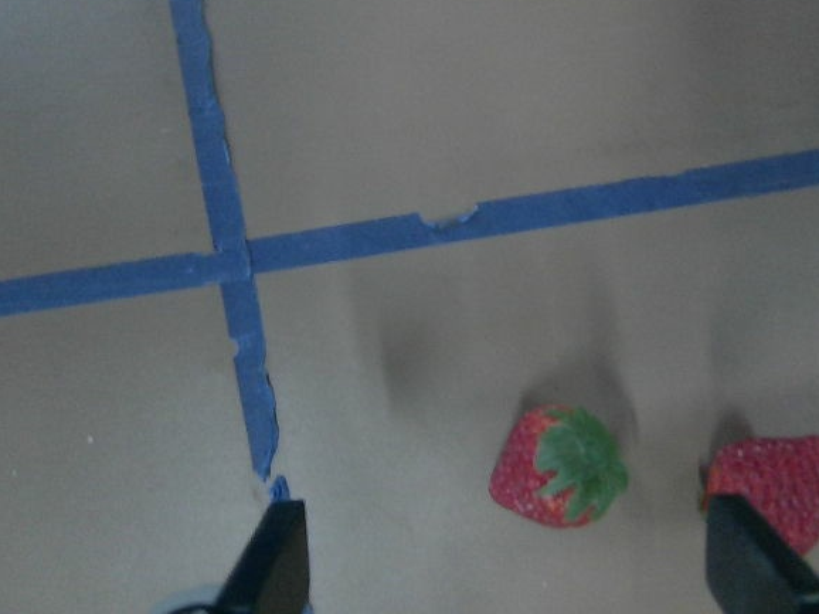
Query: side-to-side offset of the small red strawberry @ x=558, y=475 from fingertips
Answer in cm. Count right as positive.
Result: 1.4
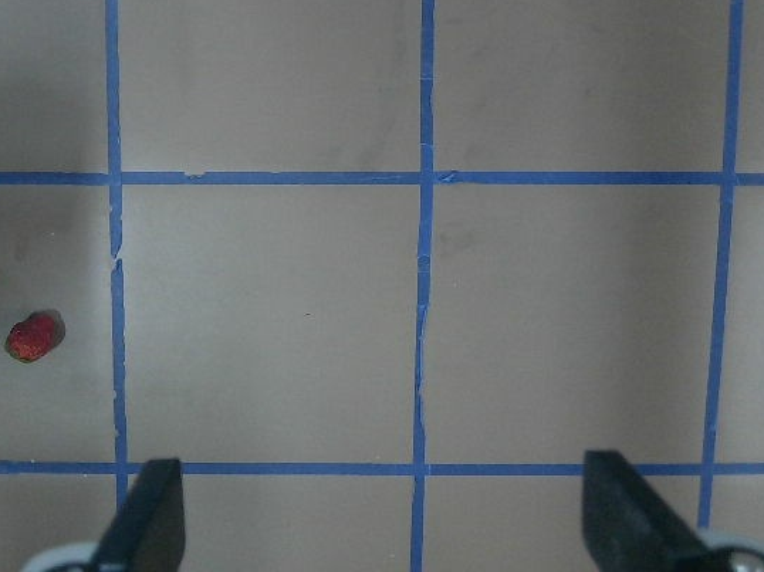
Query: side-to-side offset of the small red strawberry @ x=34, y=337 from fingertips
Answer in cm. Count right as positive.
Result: -24.1
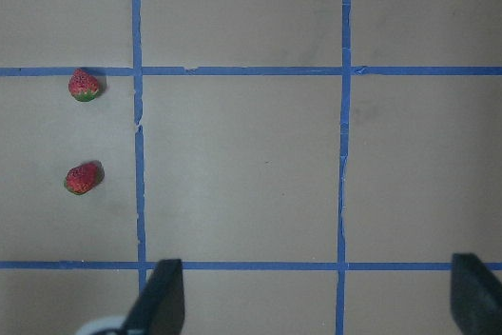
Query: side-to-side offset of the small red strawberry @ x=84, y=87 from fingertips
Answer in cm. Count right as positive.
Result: -23.6
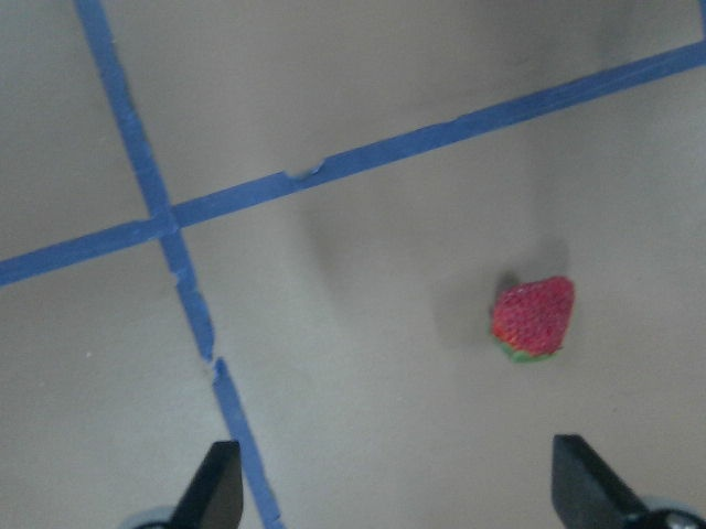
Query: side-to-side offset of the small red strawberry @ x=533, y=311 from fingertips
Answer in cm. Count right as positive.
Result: 5.9
